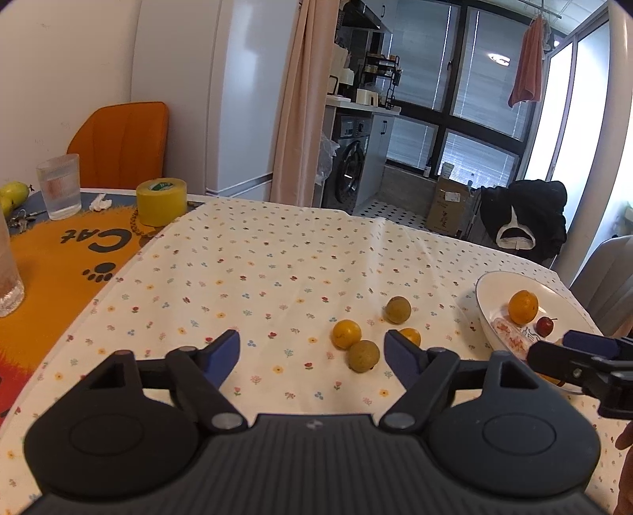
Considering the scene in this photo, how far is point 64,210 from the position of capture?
0.363 meters

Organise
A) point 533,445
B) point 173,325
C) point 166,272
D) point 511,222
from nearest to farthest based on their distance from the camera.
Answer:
point 533,445 < point 173,325 < point 166,272 < point 511,222

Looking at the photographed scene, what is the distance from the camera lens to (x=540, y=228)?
921 millimetres

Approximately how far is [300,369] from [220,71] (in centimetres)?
83.9

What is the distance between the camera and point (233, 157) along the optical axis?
895 millimetres

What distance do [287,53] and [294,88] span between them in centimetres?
15.1

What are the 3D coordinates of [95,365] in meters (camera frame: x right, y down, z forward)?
(-0.174, 0.080, 0.177)

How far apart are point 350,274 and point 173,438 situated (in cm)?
29.8

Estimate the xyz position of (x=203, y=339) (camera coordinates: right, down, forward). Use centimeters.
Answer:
(-9.2, 6.2, 22.9)

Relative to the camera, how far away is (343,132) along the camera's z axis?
152.6cm

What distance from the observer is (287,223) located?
43.6 cm

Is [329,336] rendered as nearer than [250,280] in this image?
Yes

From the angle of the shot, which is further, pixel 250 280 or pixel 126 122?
pixel 126 122

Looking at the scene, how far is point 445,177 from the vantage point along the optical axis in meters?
2.401

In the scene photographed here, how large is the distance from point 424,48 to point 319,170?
1.926 metres

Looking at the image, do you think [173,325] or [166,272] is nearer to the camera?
[173,325]

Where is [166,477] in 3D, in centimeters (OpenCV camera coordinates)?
(-2.7, 3.9, 3.8)

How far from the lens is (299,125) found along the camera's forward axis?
108.0 cm

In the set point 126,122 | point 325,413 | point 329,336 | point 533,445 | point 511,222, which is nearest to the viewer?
point 533,445

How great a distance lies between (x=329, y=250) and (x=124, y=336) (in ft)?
0.872

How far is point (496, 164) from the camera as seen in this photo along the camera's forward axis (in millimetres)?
2212

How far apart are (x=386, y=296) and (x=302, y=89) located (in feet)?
3.259

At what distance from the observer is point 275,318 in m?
0.266
